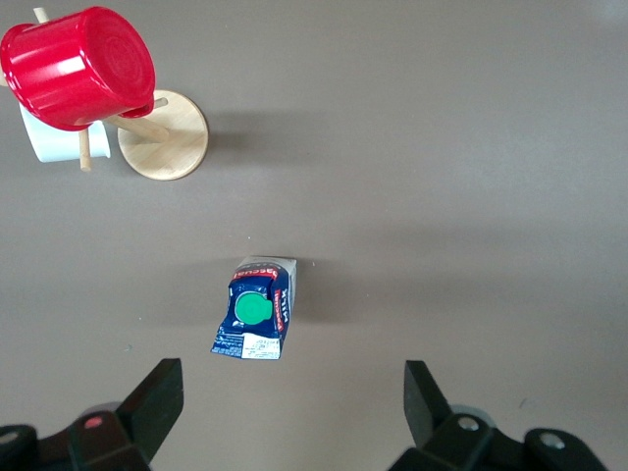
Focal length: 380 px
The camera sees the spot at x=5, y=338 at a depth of 57.2 centimeters.
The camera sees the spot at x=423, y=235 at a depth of 56.8 centimeters.
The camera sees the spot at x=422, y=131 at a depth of 55.1 centimeters.
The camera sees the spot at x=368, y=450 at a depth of 60.7 centimeters.
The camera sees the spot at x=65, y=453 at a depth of 9.9 centimeters.
